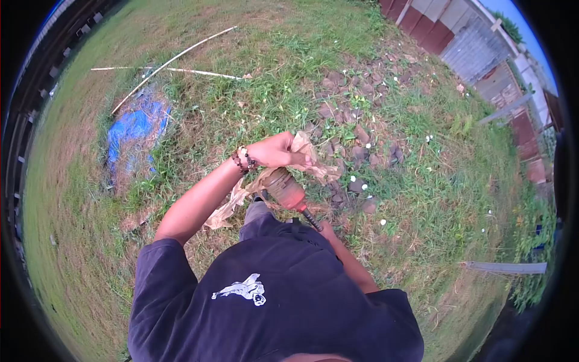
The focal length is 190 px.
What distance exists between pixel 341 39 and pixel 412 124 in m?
1.24

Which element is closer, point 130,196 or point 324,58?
point 130,196

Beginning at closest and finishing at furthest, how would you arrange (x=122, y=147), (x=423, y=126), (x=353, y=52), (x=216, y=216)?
(x=216, y=216), (x=122, y=147), (x=423, y=126), (x=353, y=52)

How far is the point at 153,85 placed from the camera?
1.39 m

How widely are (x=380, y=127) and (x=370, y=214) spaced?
2.724 feet

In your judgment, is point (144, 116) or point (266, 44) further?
point (266, 44)

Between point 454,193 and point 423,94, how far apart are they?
1144 millimetres

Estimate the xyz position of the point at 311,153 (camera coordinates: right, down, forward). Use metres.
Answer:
(0.056, -0.044, 0.373)

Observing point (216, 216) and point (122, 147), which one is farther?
point (122, 147)

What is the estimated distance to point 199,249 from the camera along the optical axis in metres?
1.24

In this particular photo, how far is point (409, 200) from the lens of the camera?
4.499ft

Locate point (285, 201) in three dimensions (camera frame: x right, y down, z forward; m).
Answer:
(0.002, 0.056, 0.396)

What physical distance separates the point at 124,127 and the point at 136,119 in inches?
6.80

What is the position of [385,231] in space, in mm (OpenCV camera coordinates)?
(849, 469, 1334)

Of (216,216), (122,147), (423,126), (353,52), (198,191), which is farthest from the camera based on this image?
(353,52)

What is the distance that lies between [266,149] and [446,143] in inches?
89.10

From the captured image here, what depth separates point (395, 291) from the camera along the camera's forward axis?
1.008 feet

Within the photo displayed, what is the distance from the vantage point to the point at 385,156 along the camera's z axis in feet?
4.97

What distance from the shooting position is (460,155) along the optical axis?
140.0 cm

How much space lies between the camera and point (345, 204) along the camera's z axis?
144.5 cm

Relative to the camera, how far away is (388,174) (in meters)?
1.41

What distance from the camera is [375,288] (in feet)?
1.12

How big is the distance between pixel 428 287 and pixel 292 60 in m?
2.56
